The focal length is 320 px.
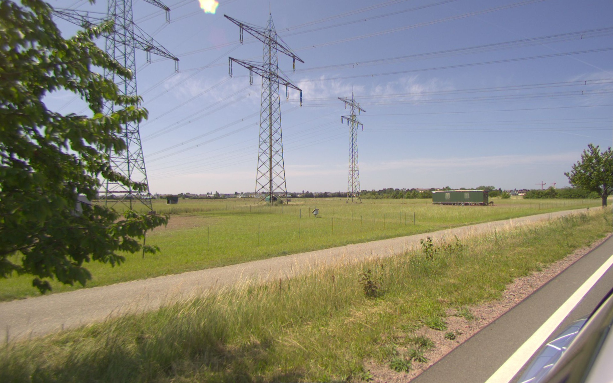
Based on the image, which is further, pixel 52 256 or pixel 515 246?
pixel 52 256

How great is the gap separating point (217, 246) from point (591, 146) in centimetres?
3981

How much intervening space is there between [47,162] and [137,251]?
428 inches

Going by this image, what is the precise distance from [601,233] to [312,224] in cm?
1704

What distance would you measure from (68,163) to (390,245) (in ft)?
44.7

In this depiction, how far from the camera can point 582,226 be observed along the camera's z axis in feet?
47.1

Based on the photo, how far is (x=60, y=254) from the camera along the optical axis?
1334 centimetres

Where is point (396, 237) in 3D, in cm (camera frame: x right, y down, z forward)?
(535, 271, 1806)

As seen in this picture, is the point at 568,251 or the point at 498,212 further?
the point at 498,212

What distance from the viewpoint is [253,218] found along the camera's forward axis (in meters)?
32.6

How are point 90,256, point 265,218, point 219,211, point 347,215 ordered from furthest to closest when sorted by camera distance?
1. point 219,211
2. point 347,215
3. point 265,218
4. point 90,256

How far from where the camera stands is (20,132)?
398 cm

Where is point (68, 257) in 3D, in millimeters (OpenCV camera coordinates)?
(-9588, 2723, 12971)

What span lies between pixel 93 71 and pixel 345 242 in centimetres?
1398

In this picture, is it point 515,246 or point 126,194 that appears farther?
point 126,194

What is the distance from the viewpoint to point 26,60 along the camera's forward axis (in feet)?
8.42

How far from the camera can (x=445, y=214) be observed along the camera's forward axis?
34629 millimetres

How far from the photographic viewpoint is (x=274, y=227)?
74.8 ft

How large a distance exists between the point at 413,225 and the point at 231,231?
43.6 ft

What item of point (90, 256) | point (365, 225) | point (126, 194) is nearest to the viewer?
point (90, 256)

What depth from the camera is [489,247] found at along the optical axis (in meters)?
9.44

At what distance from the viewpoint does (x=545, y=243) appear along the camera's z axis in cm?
923

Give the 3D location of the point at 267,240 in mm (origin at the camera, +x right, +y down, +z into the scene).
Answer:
(-1803, 2608, 16286)
